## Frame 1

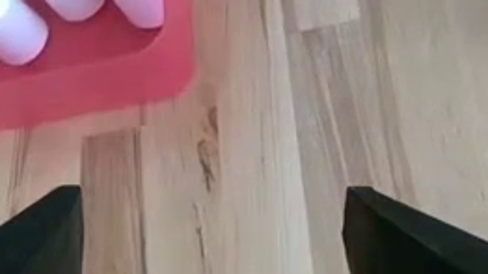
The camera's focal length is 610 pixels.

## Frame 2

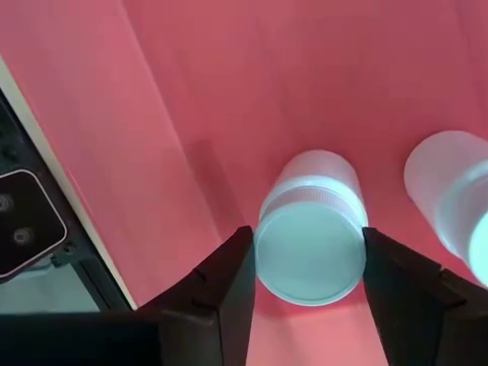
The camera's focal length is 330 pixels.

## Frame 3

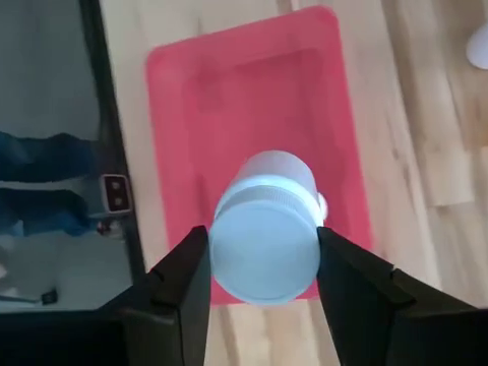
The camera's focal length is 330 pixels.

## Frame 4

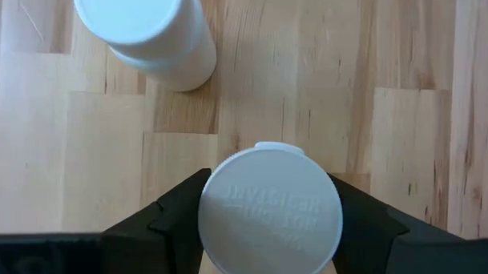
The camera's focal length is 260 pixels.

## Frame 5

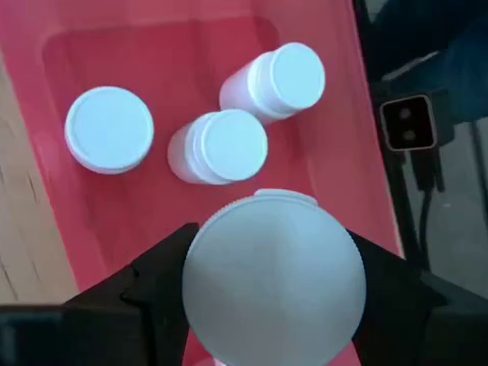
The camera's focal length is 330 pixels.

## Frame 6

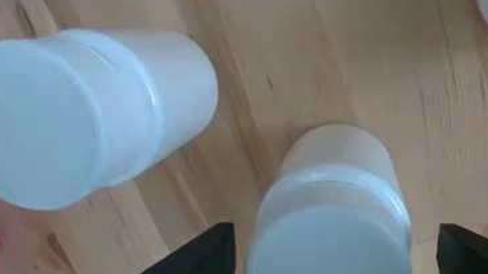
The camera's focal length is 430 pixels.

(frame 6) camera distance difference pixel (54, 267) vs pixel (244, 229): 1 inch
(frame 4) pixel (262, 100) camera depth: 6 inches
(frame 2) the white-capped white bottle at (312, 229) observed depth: 4 inches
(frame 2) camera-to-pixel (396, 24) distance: 5 inches
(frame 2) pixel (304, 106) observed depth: 6 inches
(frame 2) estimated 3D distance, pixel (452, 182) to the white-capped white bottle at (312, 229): 2 inches
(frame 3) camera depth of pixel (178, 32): 15 inches
